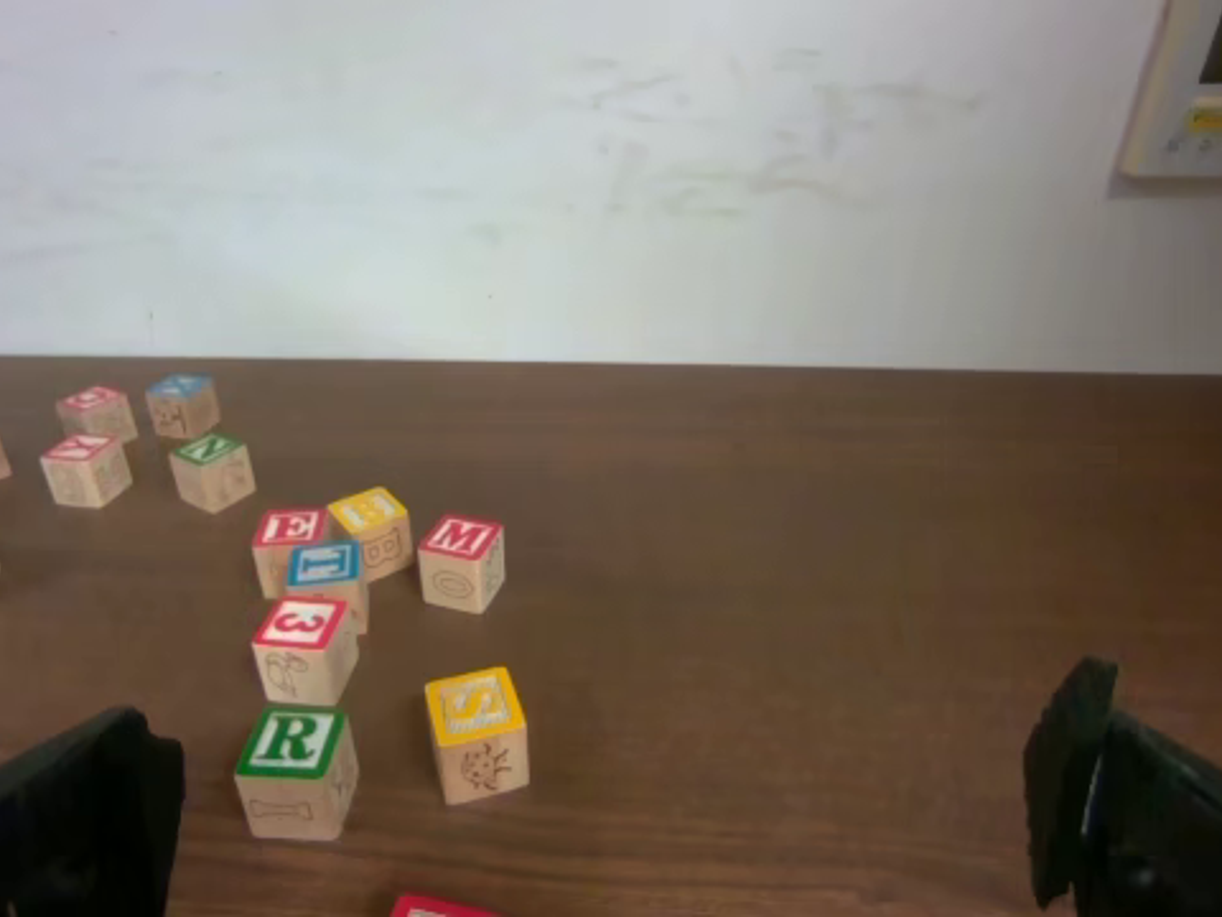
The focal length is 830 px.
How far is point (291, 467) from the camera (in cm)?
49.7
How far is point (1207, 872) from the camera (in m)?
0.067
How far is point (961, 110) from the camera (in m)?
0.523
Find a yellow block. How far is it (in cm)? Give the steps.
Position in the image: (474, 704)
Opposite edges: (430, 716), (515, 698)
Apparent size = sqrt((515 - 430)**2 + (716 - 698)**2) = 87 px
Physical size ~ 3.0 cm
Distance from the camera = focal length * physical size / apparent size = 830 * 3.0 / 87 = 28.6 cm
